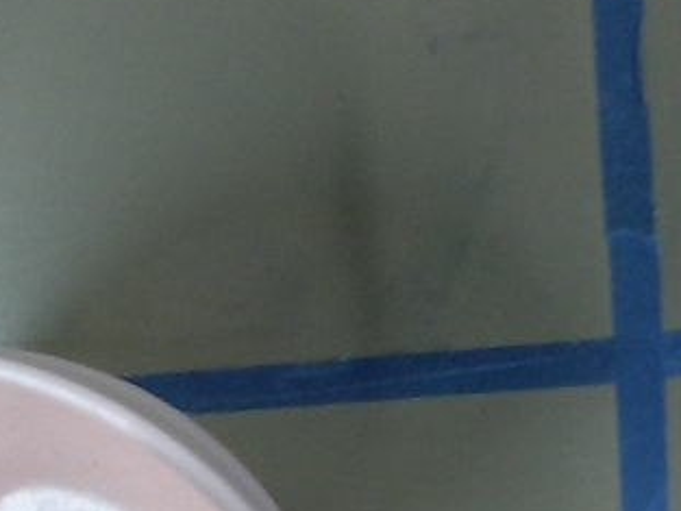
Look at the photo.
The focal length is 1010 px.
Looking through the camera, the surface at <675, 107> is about 0.211 m away.
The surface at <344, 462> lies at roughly 0.219 m from the camera.
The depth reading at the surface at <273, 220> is 0.214 m.
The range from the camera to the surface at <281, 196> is 0.214 m.
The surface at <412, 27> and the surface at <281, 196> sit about 0.043 m from each other.
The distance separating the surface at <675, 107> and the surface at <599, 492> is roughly 0.081 m.
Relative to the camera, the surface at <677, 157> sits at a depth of 0.211 m.
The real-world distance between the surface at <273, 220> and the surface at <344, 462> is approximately 0.055 m.
